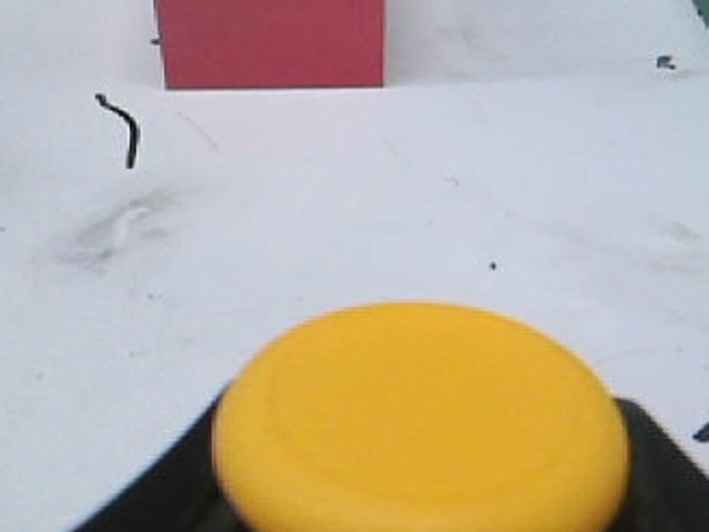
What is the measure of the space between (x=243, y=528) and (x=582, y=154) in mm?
198

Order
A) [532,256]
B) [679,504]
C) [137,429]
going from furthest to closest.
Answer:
[532,256] → [137,429] → [679,504]

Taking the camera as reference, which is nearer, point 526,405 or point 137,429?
point 526,405

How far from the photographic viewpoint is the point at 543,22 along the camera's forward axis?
1.056ft

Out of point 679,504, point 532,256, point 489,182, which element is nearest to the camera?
point 679,504

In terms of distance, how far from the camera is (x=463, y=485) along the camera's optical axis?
91mm

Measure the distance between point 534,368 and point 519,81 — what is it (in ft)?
0.666

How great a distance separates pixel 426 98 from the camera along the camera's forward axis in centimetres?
29.0

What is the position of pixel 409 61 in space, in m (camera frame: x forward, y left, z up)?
(0.304, -0.016, 0.059)

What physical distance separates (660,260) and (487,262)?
1.60 inches

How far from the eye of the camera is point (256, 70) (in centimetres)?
28.7

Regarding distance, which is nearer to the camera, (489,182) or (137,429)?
(137,429)

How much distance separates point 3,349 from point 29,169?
0.060m

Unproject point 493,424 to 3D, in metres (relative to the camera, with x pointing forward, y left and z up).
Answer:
(0.098, -0.013, -0.015)

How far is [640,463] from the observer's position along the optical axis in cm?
9.9

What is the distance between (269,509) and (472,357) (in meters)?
0.027

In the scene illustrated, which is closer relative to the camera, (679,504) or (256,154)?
(679,504)

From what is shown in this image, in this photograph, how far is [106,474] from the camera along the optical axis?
0.197 m

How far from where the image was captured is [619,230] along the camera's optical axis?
24.9 centimetres

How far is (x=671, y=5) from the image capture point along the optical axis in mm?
330

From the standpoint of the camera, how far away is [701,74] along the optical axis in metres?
0.300

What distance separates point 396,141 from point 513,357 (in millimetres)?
172

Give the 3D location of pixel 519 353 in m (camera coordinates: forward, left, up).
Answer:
(0.108, -0.017, -0.009)
